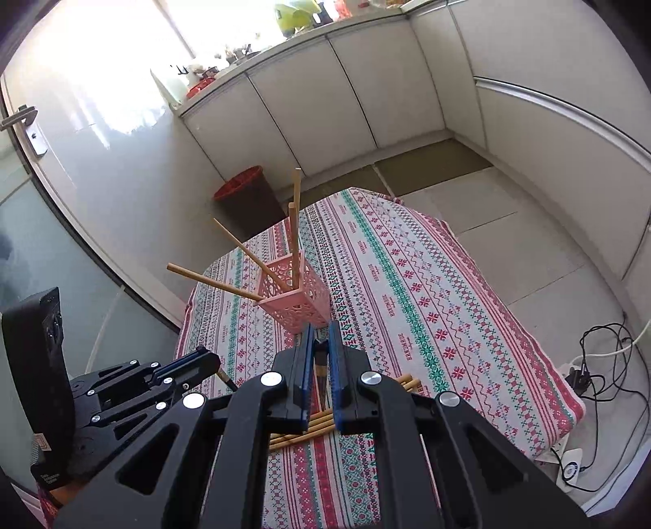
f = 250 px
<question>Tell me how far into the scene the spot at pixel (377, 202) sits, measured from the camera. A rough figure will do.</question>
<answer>21 in, roughly.</answer>
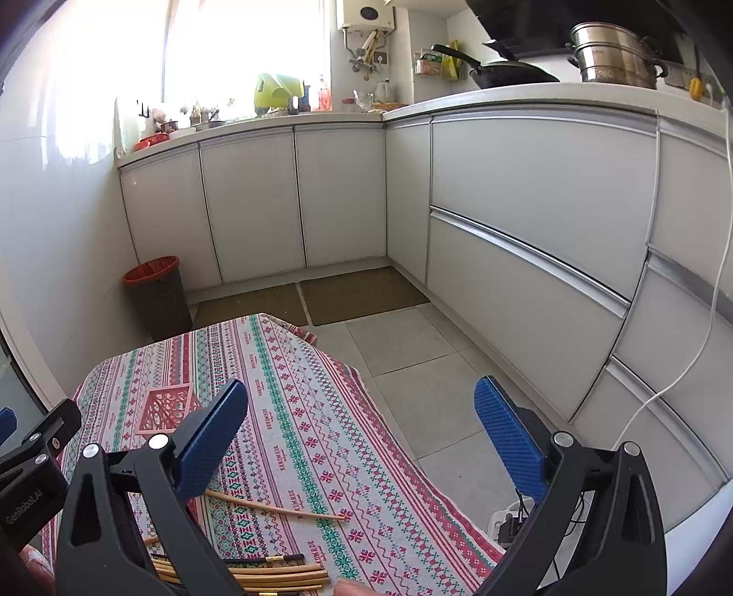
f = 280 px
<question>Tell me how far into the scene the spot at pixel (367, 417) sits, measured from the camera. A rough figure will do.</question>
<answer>15 in, roughly.</answer>
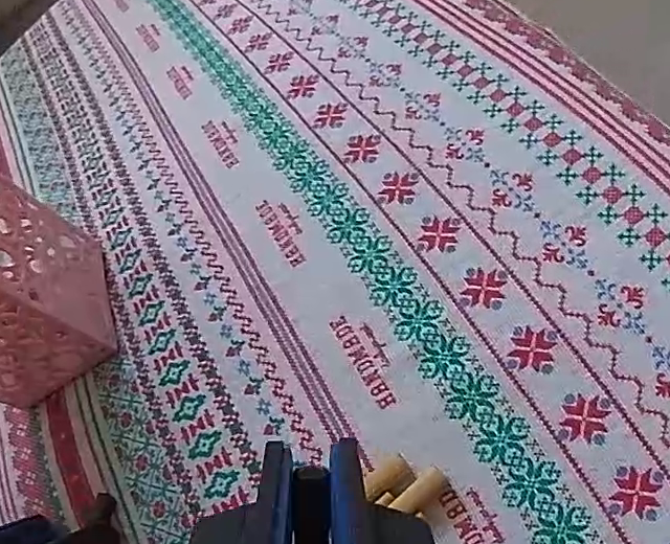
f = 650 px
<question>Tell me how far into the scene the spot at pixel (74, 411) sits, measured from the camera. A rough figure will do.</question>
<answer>11 in, roughly.</answer>
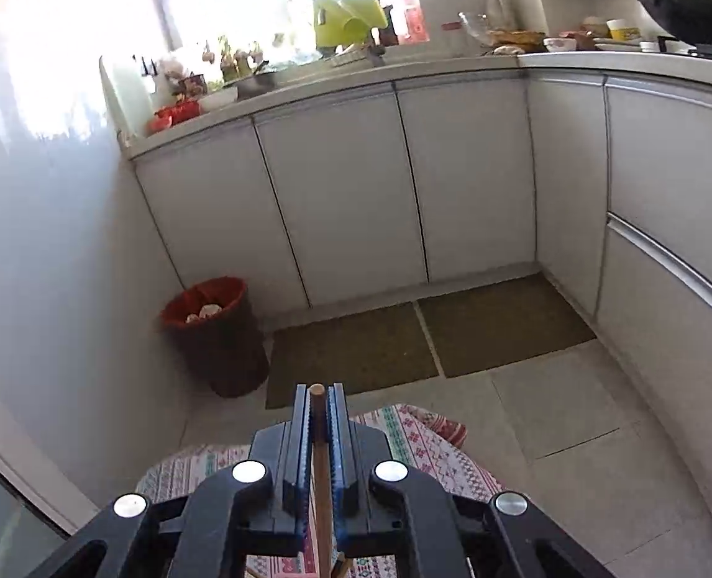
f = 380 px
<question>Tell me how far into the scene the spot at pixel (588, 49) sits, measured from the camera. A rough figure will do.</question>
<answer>35 in, roughly.</answer>
